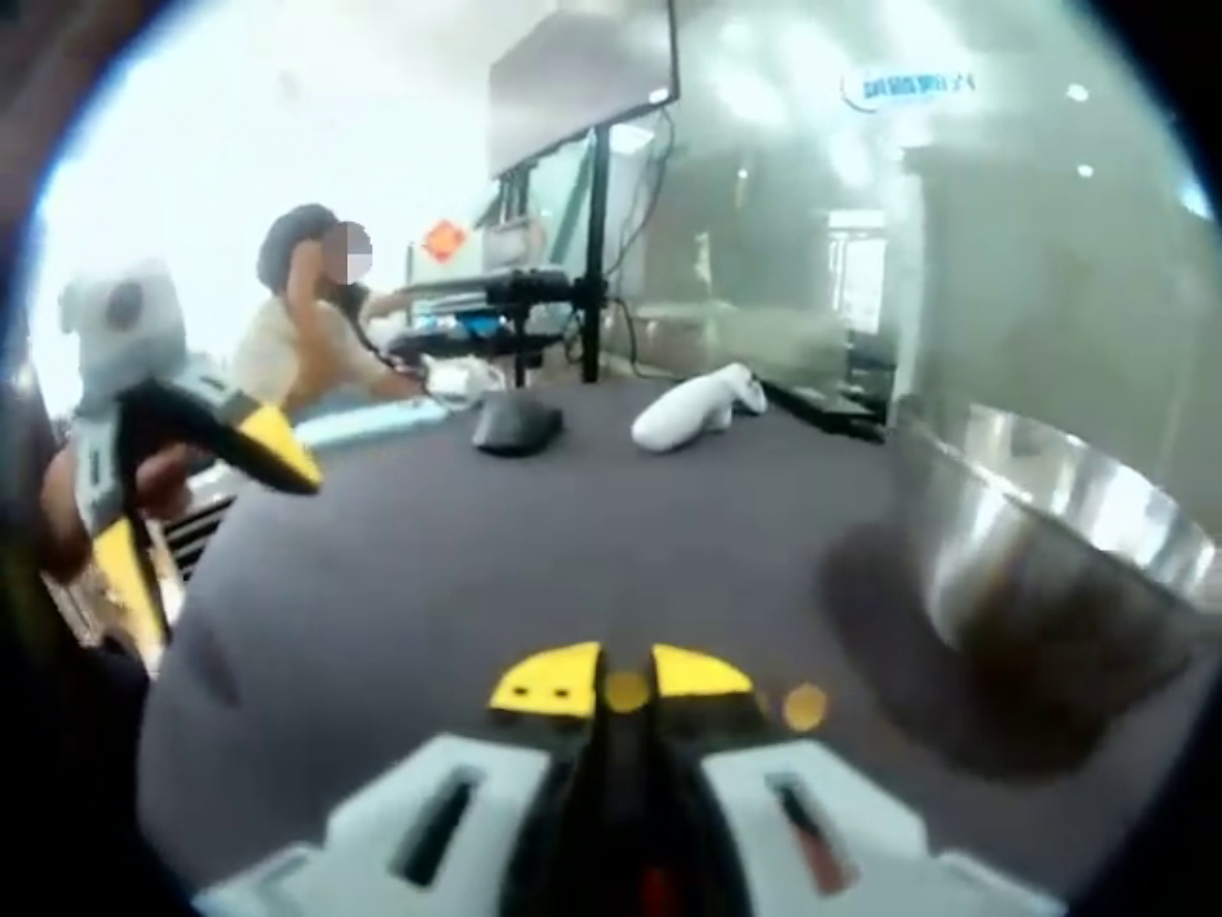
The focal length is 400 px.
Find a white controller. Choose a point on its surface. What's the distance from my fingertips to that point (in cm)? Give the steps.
Where the fingertips would meet: pixel (659, 625), depth ≈ 12.8 cm
White controller: pixel (697, 405), depth ≈ 33.8 cm
Ahead = object depth - fingertip depth = 33.8 - 12.8 = 21.0 cm
Right of the fingertips ≈ 5.0 cm
Down from the fingertips ≈ -10.3 cm
Straight-line distance = sqrt(ahead^2 + right^2 + down^2) = sqrt(21.0^2 + 5.0^2 + (-10.3)^2) = 23.9 cm
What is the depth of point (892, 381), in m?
0.487
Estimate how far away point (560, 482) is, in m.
0.259
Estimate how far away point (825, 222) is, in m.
0.497
